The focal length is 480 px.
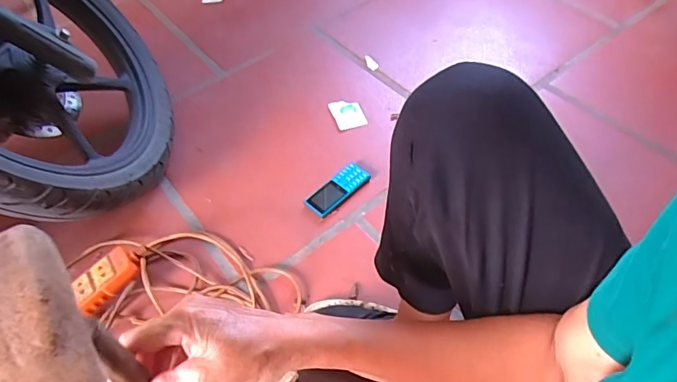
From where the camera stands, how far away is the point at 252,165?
0.928 m

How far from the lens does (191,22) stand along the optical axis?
1247mm

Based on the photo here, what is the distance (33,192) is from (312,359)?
20.39 inches

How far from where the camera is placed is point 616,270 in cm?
30.3

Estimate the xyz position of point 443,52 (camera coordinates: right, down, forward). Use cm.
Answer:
(25.3, -33.2, 114.9)

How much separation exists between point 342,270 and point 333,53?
1.852 ft

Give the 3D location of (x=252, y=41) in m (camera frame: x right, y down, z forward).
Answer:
(-0.206, -0.359, 1.153)

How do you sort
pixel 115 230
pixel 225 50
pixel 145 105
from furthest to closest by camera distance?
pixel 225 50
pixel 145 105
pixel 115 230

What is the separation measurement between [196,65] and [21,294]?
0.953 meters

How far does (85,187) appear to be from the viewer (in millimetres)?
721

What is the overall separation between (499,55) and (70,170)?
0.927m

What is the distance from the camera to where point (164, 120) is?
0.937 metres

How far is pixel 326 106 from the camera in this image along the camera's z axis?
1.018 meters

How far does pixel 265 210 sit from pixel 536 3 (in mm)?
879

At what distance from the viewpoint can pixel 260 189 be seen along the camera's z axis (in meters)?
0.887

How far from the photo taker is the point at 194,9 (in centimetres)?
128.2

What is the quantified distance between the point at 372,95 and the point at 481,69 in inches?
26.98

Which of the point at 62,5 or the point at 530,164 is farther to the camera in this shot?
the point at 62,5

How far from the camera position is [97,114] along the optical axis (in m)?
0.976

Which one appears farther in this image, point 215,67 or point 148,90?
point 215,67

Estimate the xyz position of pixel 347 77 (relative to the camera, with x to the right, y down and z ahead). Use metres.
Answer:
(0.020, -0.255, 1.075)

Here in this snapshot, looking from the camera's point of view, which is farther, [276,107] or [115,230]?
[276,107]

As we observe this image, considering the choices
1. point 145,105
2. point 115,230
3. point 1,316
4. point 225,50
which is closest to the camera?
point 1,316
